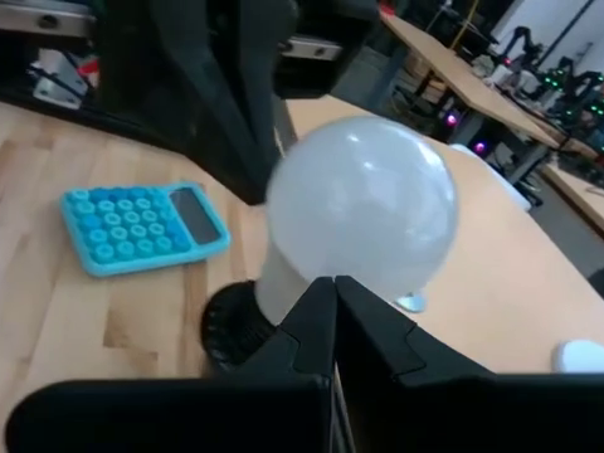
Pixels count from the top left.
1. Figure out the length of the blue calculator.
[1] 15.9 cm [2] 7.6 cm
1
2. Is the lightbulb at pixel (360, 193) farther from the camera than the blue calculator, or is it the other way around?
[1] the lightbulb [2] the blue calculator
2
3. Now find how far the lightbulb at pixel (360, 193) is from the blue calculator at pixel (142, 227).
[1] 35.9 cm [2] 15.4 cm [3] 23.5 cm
1
